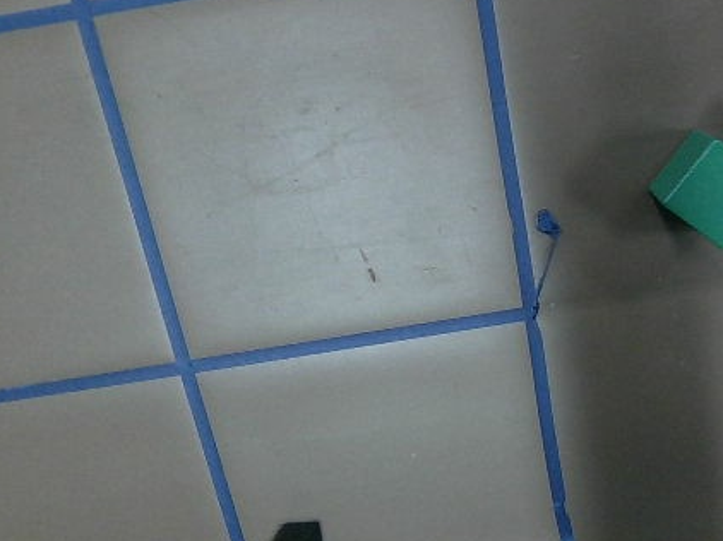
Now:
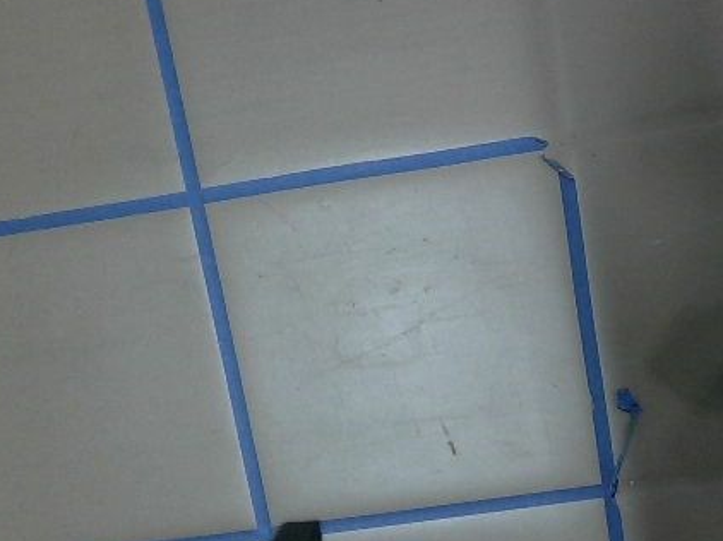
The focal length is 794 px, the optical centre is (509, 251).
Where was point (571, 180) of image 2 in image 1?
out of view
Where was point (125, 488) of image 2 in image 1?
[33, 325]
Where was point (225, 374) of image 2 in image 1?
[129, 202]
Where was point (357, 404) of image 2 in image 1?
[271, 232]
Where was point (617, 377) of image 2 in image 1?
[537, 198]
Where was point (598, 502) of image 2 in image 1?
[519, 325]
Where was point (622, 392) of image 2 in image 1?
[542, 214]
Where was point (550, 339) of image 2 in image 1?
[469, 161]
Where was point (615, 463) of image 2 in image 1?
[536, 285]
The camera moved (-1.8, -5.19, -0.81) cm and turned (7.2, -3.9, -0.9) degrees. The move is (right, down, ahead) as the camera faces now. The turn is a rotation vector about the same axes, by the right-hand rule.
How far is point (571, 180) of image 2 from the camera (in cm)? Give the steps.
Match in image 1: out of view, so can't triangulate
Depth ≈ 50.6 cm
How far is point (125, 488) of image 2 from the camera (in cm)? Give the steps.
Match in image 1: (33, 325)
Lens distortion: small
Corrected for the turn = (33, 325) rotated by (-7.2, 3.9, 0.9) degrees = (94, 416)
Shift in y = 416 − 488 = -72 px
Pixels from centre = 416 − 251 = 165 px
Depth = (focal length × move down − pixels from centre × move ahead) ÷ shift = (794 × (-5.19) − 165 × (-0.81)) ÷ (-72) = (-4120.86 − (-133.65)) ÷ (-72) = -3987.21 ÷ (-72) = 55.4 cm
